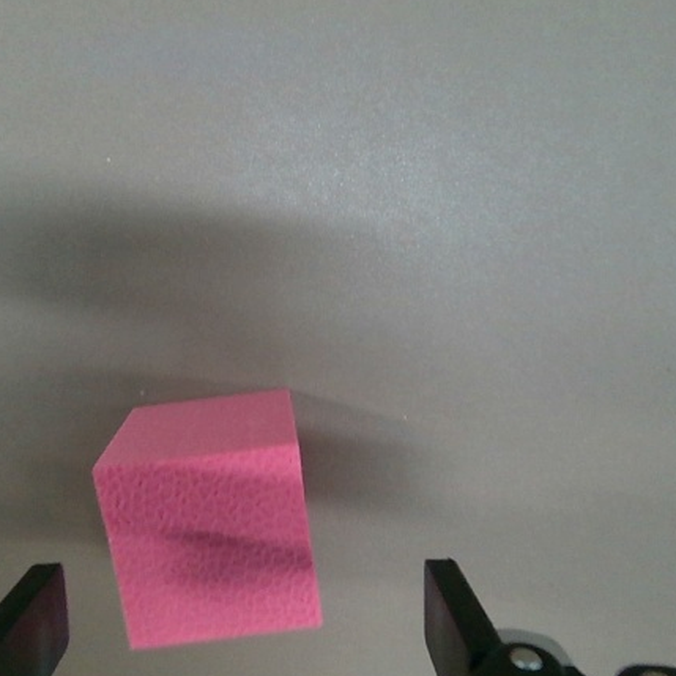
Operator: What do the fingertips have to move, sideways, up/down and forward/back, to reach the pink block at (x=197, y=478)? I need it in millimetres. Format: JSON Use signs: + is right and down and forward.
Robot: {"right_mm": -15, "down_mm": -21, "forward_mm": 13}
